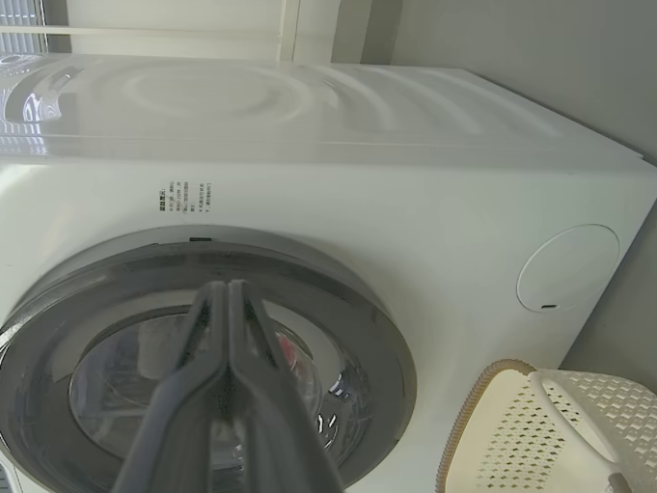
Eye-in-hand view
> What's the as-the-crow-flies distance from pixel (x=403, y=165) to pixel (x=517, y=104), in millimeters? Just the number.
267
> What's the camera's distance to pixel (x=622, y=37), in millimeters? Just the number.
536
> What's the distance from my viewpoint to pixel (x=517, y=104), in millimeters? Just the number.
600
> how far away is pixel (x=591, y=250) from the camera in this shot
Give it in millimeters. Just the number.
504
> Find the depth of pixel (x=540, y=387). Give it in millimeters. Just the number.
475
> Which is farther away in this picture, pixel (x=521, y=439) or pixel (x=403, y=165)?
pixel (x=521, y=439)
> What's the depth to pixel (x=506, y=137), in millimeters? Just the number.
497
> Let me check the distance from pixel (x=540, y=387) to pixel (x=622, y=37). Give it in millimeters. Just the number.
363
